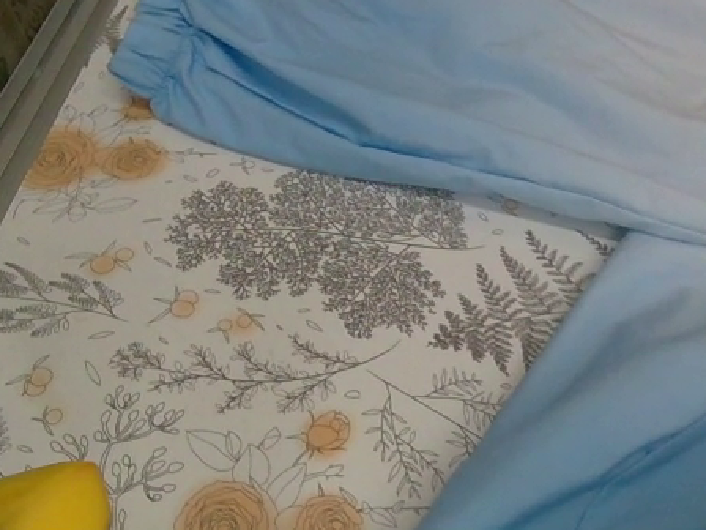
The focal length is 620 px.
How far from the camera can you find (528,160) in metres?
0.309

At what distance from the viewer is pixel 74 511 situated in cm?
9.1

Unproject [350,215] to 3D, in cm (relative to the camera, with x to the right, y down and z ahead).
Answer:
(-0.1, -2.7, 33.2)

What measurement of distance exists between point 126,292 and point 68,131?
0.379 ft

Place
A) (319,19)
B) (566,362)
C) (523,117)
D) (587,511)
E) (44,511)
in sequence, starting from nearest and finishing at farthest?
(44,511), (587,511), (566,362), (523,117), (319,19)

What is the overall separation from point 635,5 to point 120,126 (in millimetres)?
328

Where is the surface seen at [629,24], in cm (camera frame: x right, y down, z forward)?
(17.7, -15.4, 37.8)

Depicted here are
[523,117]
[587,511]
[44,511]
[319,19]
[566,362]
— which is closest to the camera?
[44,511]

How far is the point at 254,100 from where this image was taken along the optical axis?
0.346 metres

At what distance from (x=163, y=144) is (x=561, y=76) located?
9.08 inches

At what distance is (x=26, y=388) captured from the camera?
10.99 inches

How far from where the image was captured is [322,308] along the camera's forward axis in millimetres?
303

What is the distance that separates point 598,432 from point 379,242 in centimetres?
14.3

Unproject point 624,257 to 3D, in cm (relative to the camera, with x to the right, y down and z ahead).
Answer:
(14.0, -0.4, 30.6)

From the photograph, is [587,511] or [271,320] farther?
[271,320]

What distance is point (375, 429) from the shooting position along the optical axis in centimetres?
27.2

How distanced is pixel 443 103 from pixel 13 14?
0.318m

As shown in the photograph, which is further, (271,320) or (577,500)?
(271,320)

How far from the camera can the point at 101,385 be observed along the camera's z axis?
0.920 feet

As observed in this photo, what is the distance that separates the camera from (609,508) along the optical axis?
23.7 cm

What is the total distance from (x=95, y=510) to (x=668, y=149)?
1.055 ft

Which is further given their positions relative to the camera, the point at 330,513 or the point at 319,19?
the point at 319,19

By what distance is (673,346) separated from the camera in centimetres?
25.7
